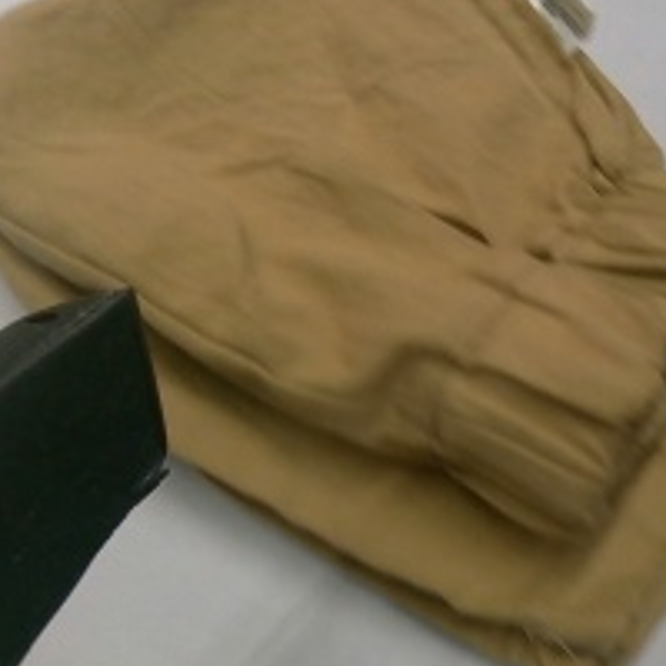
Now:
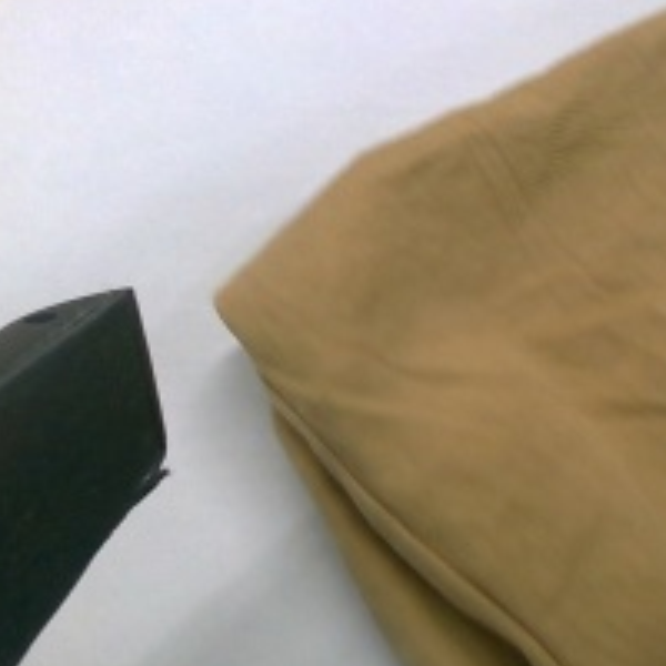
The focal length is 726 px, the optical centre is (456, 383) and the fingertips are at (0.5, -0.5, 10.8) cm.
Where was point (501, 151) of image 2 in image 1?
[123, 3]
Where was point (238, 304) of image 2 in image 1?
out of view
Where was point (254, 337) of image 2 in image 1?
out of view
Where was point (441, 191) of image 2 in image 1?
[73, 32]
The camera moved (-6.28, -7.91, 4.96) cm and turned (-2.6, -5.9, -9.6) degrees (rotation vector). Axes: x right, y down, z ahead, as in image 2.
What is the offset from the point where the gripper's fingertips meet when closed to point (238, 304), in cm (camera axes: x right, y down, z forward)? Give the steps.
Match in image 1: out of view, so can't triangulate
Depth: about 15.7 cm
Right of the camera = (x - centre x) * depth / focal length = (238 - 456) * 15.7 / 726 = -4.7 cm
Down from the camera = (y - centre y) * depth / focal length = (304 - 383) * 15.7 / 726 = -1.7 cm
Offset = (right, down, depth) - fingertips = (-4.7, -1.7, 15.7) - (0.5, -0.5, 10.8) = (-5.2, -1.2, 4.9) cm
Would the fingertips close on that exact spot? no
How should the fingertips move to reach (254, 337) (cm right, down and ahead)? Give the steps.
Match in image 1: out of view, so can't triangulate
Depth: about 15.2 cm
Right of the camera = (x - centre x) * depth / focal length = (254 - 456) * 15.2 / 726 = -4.2 cm
Down from the camera = (y - centre y) * depth / focal length = (337 - 383) * 15.2 / 726 = -1.0 cm
Offset = (right, down, depth) - fingertips = (-4.2, -1.0, 15.2) - (0.5, -0.5, 10.8) = (-4.7, -0.5, 4.4) cm
Would the fingertips close on that exact spot? no
